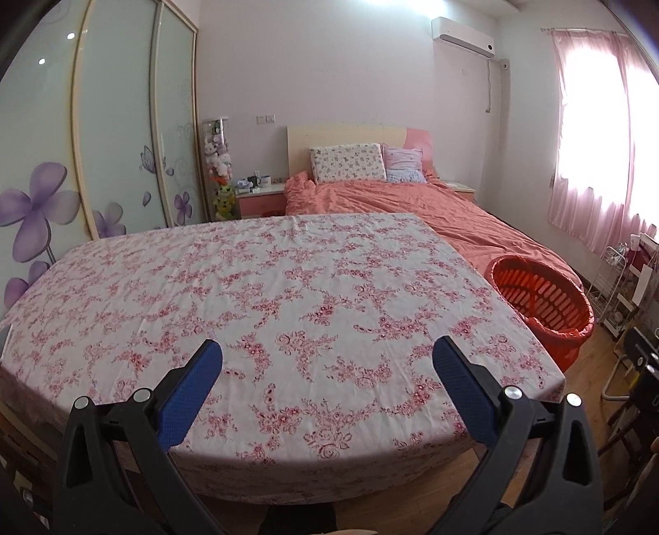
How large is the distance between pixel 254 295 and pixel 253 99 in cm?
237.0

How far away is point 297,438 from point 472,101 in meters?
3.439

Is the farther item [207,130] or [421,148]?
[421,148]

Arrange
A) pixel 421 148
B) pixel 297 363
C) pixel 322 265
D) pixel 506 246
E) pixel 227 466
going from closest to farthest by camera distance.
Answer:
1. pixel 227 466
2. pixel 297 363
3. pixel 322 265
4. pixel 506 246
5. pixel 421 148

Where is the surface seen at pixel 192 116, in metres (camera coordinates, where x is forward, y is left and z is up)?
(1.833, 1.285, 1.442)

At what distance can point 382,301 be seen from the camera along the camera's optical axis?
0.354 m

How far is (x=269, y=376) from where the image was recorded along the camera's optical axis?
0.798ft

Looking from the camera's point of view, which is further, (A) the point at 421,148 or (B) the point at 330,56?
(A) the point at 421,148

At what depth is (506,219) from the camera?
8.591 ft

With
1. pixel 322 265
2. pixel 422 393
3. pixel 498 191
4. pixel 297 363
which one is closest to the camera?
pixel 422 393

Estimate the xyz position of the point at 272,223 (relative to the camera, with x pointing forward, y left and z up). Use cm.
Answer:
(62.1, 14.0, 11.3)

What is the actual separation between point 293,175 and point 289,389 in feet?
7.529

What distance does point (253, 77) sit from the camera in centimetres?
184.3

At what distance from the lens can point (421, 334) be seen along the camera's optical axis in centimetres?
29.4

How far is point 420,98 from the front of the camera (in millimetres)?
2154

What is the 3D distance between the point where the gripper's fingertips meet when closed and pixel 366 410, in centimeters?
13.1

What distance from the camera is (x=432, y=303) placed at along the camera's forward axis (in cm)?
34.5

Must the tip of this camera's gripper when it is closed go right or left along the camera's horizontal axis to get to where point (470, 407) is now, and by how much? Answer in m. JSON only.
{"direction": "right", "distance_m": 0.053}

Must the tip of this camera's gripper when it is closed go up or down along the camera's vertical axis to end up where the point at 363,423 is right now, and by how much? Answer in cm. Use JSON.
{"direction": "down", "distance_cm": 10.5}

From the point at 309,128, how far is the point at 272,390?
7.845ft

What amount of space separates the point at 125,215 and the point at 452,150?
124.41 inches

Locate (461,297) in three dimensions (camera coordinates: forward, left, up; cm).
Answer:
(35.5, -20.6, -4.4)

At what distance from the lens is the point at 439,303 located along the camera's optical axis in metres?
0.345

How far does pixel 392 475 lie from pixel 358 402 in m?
0.120

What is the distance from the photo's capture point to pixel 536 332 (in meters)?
0.291

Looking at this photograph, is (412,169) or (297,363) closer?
(297,363)

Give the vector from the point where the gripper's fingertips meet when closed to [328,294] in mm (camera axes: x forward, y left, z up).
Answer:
(239, 0, -2)
